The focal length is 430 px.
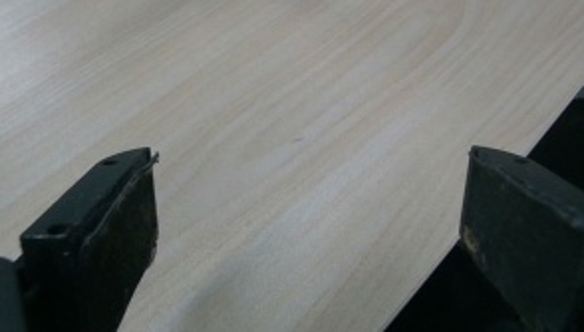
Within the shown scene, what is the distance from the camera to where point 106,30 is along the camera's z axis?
0.18 metres

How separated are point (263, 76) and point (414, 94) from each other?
58 millimetres

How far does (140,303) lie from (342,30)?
12.9 centimetres

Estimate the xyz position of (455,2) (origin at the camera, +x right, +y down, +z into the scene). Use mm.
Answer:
(72, -72, 188)

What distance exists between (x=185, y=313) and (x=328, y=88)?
0.09 m

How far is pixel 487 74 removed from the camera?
0.544ft

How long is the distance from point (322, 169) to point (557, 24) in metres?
0.12

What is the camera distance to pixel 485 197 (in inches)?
3.60

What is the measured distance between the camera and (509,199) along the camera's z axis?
0.08 metres

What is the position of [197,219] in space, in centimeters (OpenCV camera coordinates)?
(-3.0, 1.7, 13.6)

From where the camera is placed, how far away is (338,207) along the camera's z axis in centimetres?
13.7

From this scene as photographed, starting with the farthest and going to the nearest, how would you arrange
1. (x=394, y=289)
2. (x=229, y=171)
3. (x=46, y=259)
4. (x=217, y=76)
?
1. (x=217, y=76)
2. (x=229, y=171)
3. (x=394, y=289)
4. (x=46, y=259)

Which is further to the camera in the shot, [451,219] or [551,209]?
[451,219]

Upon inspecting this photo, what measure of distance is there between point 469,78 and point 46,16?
0.18 meters

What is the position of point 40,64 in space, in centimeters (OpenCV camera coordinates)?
(-10.4, -4.2, 17.2)

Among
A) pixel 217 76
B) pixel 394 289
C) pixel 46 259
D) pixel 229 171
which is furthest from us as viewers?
pixel 217 76

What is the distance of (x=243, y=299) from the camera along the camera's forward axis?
123 mm

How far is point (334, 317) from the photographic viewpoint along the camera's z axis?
0.12 metres

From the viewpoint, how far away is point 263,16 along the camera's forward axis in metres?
0.18

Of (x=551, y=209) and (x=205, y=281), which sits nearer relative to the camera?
(x=551, y=209)

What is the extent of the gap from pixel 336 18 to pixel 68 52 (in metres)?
0.12

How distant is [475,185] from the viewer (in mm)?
94

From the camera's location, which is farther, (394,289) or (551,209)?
(394,289)
